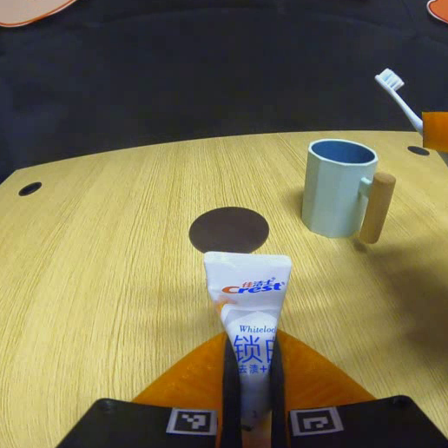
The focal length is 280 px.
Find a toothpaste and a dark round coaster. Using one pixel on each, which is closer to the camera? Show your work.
Toothpaste: pixel (247, 277), depth ≈ 15.1 cm
Dark round coaster: pixel (227, 229), depth ≈ 32.8 cm
Compare the depths: 15.1 < 32.8
Answer: toothpaste
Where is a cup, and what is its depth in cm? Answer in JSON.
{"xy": [347, 190], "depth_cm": 27.7}
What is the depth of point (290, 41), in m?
0.421
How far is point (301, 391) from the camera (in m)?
0.089
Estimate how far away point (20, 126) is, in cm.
42.0
